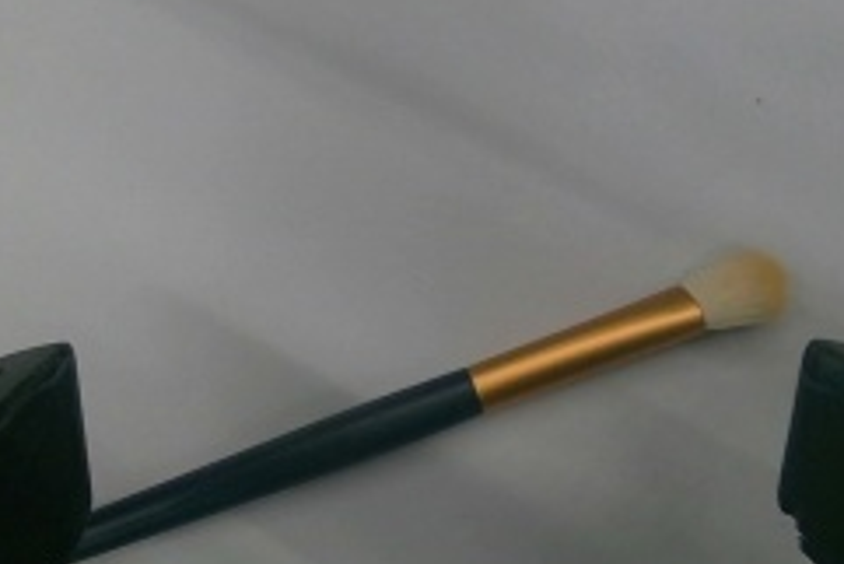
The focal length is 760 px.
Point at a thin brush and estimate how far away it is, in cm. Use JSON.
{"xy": [726, 296], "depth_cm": 11.4}
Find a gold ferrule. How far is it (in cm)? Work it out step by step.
Location: (660, 320)
Edge pixels: (478, 384), (699, 306)
Size in the image = √((699 - 478)² + (384 - 306)²) = 234 px
Actual size ≈ 3.5 cm
Distance from the camera = focal length × actual size / size in the image = 760 × 3.5 / 234 = 11.4 cm
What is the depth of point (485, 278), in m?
0.122
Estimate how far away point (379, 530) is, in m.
0.118
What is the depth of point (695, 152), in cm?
12.1
